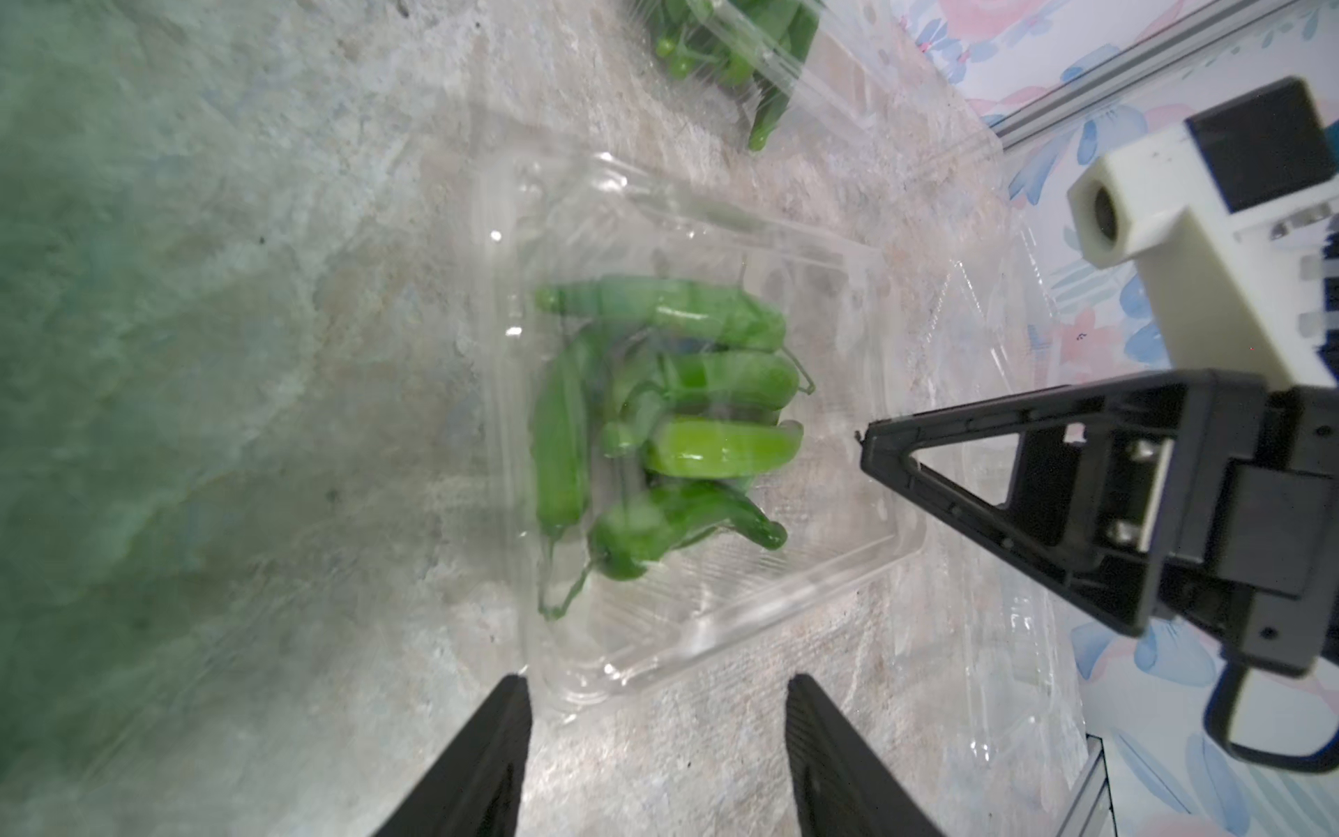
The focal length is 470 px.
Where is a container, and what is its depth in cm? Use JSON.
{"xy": [574, 216], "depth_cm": 19.0}
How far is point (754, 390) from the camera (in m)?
0.179
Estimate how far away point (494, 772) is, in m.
0.074
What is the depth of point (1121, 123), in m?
0.548
